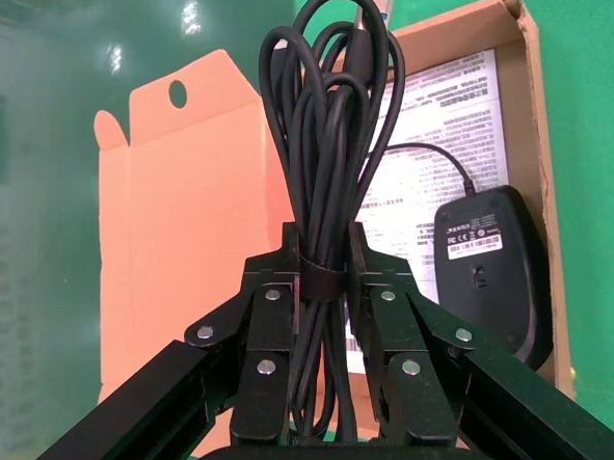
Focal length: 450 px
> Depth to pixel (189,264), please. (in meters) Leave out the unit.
0.447
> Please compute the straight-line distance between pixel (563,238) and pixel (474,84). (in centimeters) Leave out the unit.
10.7
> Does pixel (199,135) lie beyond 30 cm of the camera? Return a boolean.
True
